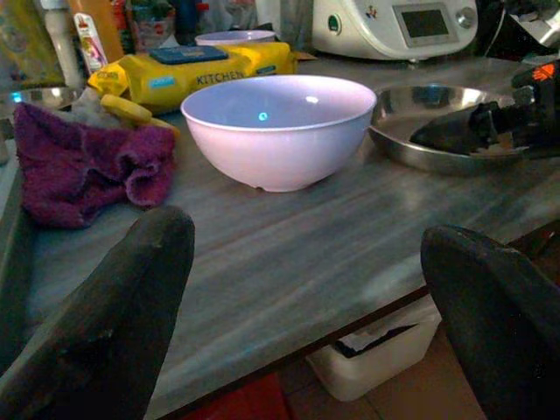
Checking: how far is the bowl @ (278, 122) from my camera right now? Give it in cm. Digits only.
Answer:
30.8
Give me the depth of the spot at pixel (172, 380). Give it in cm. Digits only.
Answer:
13.8
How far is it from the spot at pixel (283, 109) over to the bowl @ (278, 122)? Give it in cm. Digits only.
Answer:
1.2
